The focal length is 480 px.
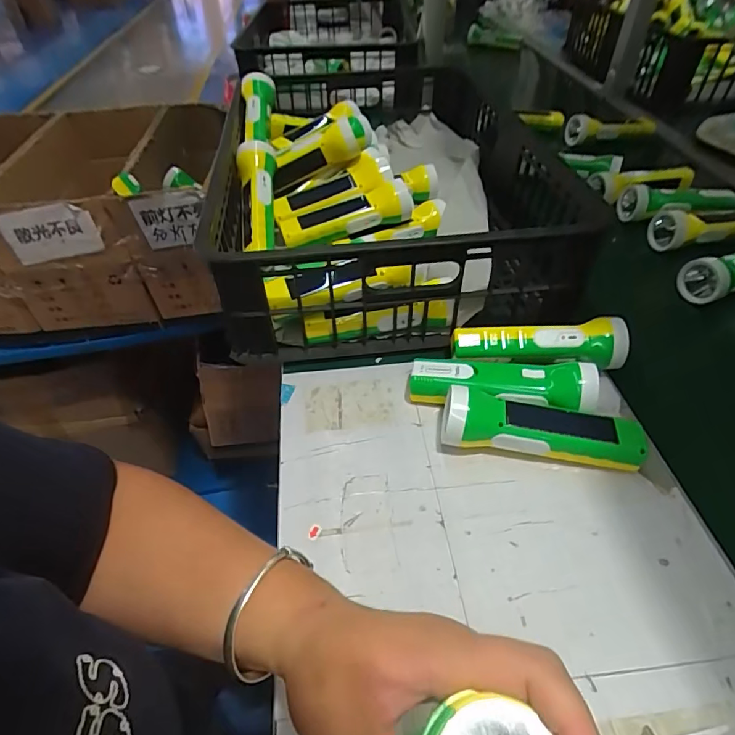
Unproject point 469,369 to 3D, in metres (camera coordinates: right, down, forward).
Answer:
(0.096, 0.001, 0.448)

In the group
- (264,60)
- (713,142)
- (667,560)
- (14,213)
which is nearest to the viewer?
(667,560)

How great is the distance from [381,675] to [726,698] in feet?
0.871

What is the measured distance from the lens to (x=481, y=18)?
4.350 ft

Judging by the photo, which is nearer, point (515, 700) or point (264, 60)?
point (515, 700)

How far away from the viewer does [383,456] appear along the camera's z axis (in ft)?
1.397

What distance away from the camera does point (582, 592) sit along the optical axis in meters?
0.342

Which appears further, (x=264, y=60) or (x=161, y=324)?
(x=264, y=60)

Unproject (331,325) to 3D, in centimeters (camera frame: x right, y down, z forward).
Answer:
(-3.8, -4.5, 50.6)

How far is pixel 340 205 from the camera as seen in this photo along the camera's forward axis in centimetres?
59.7

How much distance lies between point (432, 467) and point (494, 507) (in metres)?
0.062

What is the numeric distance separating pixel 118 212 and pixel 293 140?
0.953ft

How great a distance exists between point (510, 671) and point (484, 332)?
1.139ft

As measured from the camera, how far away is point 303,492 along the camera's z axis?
40.5cm

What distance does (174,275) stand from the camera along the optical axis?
78.6cm

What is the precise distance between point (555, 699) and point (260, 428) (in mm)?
905

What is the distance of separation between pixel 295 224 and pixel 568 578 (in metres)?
0.479

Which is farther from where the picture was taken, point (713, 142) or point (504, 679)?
point (713, 142)

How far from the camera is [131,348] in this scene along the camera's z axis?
2.970 feet

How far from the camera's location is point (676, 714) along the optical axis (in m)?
0.291

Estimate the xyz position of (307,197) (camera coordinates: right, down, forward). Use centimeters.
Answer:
(-7.7, -22.0, 61.4)

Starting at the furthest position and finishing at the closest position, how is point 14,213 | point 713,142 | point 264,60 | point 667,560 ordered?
point 264,60 > point 713,142 > point 14,213 > point 667,560

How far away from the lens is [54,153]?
3.416ft
